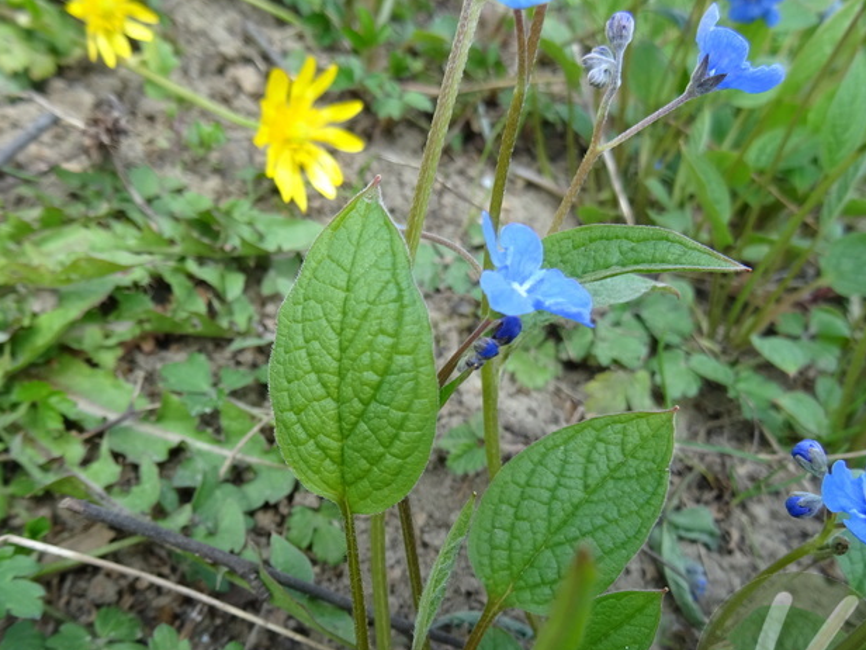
How distant is the blue flower at pixel <529, 277> from the green leaf at pixel <354, 365>? I need it in metres.
=> 0.03 metres.
what is distance between pixel <496, 532> and pixel <332, 283>
I need it in metres.
=> 0.04 metres.
how far away is pixel <359, 435> from the camera in this shot
I need it in metres.
=> 0.13 metres.
How far from the camera would you say the green leaf at pixel <354, 365> is? I need it in metres.
=> 0.13 metres.
Can you tell how far the blue flower at pixel <529, 277> is from the camera? I need it in metres.
=> 0.13 metres.
In this photo, does pixel <332, 283> lie less than 0.2 metres from the point the shot was taken from? True or false?
=> True.
